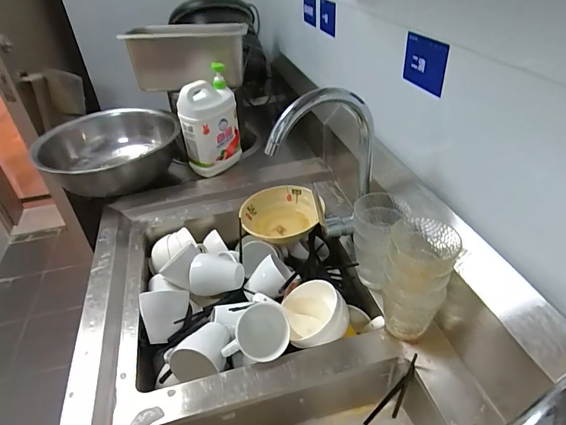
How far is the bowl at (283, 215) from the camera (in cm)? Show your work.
Edges: (238, 216), (318, 216)
Real size ≈ 17.8 cm
Size in the image = 318 − 238 = 80 px
Focal length ≈ 380 px
Distance from the camera = focal length × real size ÷ size in the image = 380 × 17.8 ÷ 80 = 84.5 cm
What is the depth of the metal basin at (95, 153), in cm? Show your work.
Edges: (34, 163), (180, 126)
Real size ≈ 39.6 cm
Size in the image = √((180 − 34)² + (163 − 126)²) = 151 px
Distance from the camera = focal length × real size ÷ size in the image = 380 × 39.6 ÷ 151 = 99.7 cm
